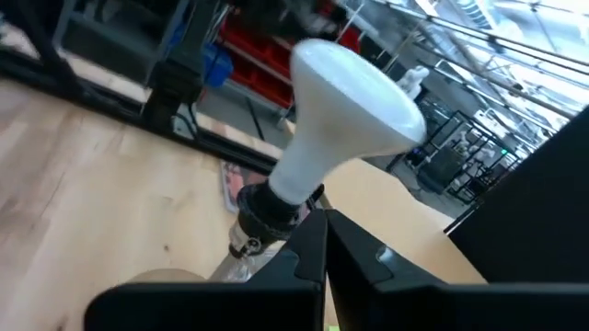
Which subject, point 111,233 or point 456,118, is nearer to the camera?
point 111,233

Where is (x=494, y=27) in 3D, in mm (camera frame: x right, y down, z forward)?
(2771, -1960, 4121)

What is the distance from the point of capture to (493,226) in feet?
3.62

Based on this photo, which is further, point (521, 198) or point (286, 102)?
point (286, 102)

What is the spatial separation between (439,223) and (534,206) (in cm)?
35.1

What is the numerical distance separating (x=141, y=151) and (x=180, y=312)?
0.53 m

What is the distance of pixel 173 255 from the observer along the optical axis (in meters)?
0.38

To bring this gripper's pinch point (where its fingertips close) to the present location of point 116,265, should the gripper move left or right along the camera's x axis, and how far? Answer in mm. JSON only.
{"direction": "left", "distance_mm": 211}

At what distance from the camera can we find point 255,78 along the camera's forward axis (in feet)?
10.44

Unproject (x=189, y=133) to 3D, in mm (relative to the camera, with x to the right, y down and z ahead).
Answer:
(-215, -67, 595)

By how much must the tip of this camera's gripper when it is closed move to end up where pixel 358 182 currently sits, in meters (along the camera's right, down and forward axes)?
(0.207, 0.035, 0.937)

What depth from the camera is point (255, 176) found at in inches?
25.82

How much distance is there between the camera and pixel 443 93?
4.79 meters

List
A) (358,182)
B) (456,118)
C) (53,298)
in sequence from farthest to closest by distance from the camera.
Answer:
(456,118) → (358,182) → (53,298)

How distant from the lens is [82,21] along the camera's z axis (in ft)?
6.47

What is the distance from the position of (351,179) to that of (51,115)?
2.668ft

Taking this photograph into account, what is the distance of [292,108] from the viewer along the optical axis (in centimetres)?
348.7

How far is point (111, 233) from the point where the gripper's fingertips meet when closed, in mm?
343

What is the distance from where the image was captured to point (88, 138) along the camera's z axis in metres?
0.45

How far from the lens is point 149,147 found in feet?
1.71

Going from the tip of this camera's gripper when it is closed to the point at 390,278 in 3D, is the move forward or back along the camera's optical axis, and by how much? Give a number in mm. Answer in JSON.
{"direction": "back", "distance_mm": 51}

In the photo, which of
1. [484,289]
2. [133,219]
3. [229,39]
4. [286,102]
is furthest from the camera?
[286,102]

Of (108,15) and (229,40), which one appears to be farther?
(229,40)

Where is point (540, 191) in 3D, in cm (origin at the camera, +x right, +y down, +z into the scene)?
(85.3, 8.6, 103.0)

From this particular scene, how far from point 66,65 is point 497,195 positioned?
1341 millimetres

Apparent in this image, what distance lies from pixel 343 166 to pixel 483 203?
0.59 m

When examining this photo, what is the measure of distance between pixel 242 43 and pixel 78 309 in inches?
117.81
